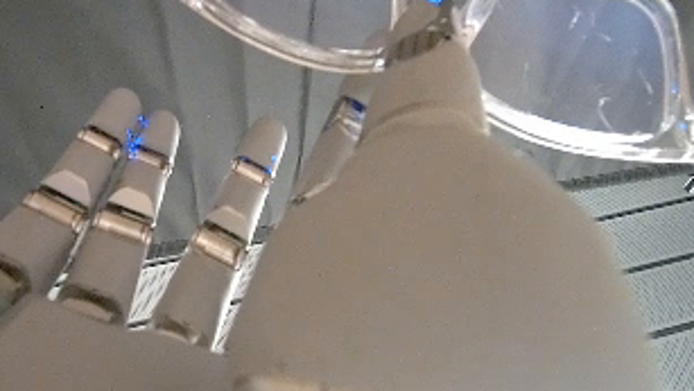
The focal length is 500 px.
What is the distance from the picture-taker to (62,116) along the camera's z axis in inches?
21.63

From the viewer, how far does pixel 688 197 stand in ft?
6.114

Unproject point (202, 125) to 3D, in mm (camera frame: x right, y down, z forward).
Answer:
(-192, -86, 643)

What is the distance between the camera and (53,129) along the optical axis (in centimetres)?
55.7

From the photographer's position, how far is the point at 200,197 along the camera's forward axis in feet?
2.410

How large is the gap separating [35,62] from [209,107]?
21.4cm

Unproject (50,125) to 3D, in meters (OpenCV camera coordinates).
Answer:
(-0.362, -0.082, 0.552)

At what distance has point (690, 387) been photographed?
1.490 m

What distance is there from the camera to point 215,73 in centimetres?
59.7

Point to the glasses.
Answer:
(584,53)

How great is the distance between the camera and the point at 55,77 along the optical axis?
20.26 inches

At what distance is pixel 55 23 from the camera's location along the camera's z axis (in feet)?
1.556
